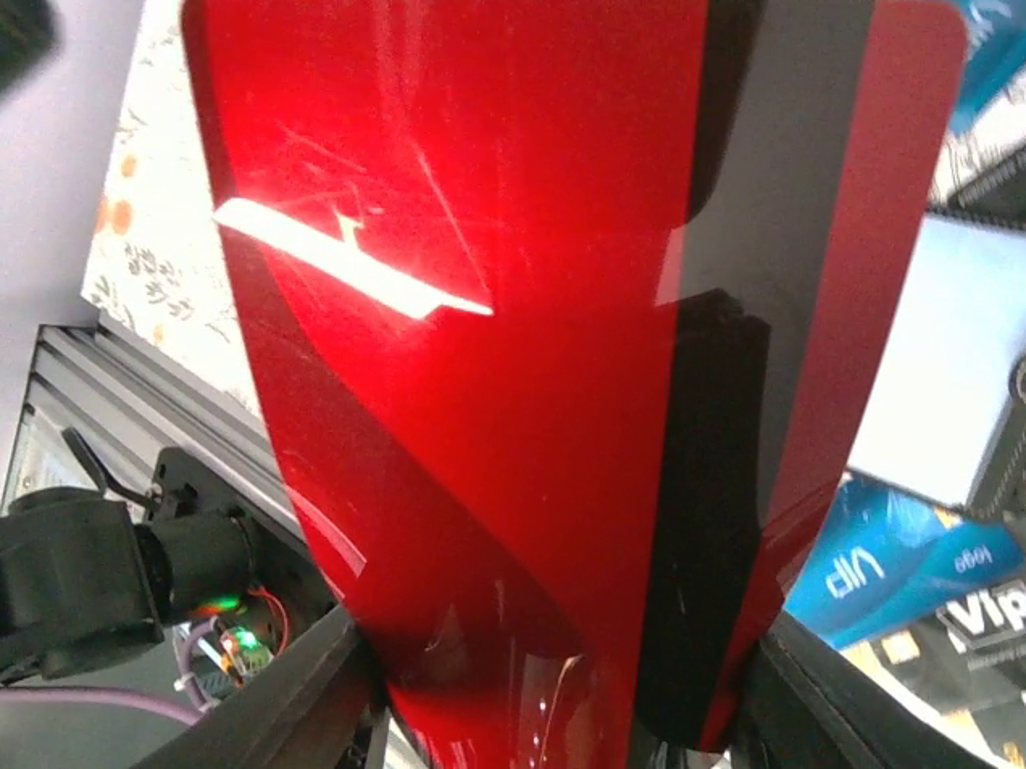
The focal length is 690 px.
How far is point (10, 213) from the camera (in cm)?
53.0
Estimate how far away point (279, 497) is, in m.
0.434
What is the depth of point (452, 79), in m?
0.050
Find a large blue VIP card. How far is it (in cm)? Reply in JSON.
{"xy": [900, 558], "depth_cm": 25.8}
